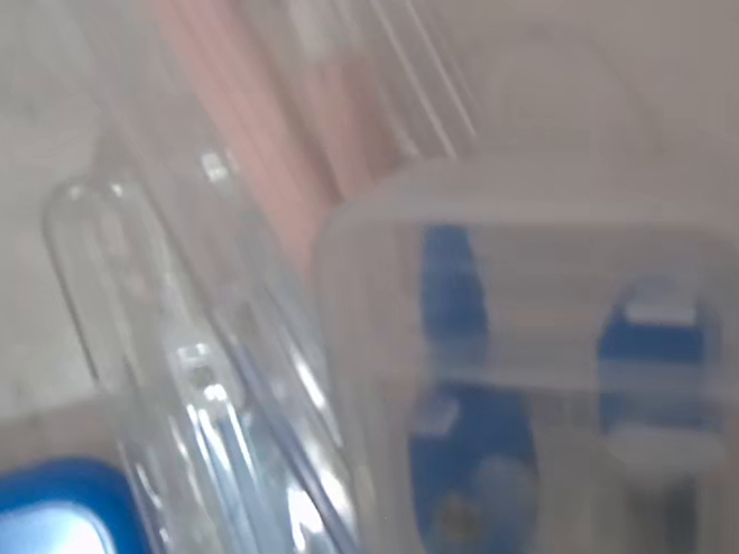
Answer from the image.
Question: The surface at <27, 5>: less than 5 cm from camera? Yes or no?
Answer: no

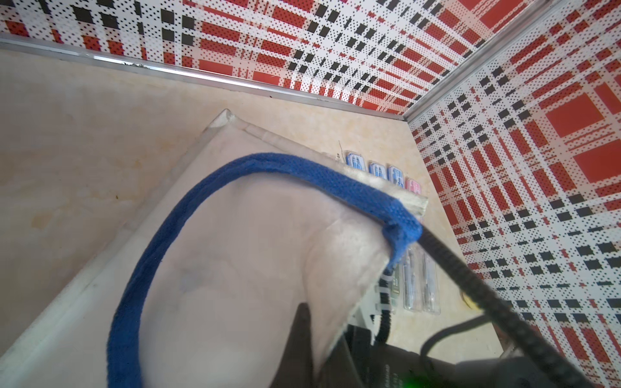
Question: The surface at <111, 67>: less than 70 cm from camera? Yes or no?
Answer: yes

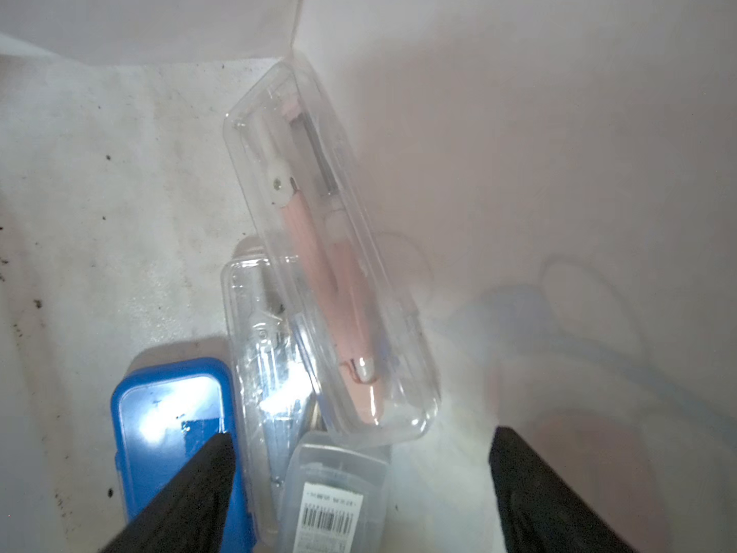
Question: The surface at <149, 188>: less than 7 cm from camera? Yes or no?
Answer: no

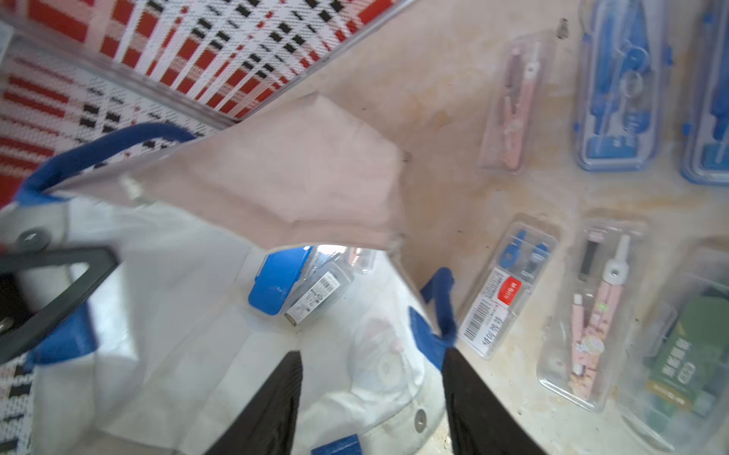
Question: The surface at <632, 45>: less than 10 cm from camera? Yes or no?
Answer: no

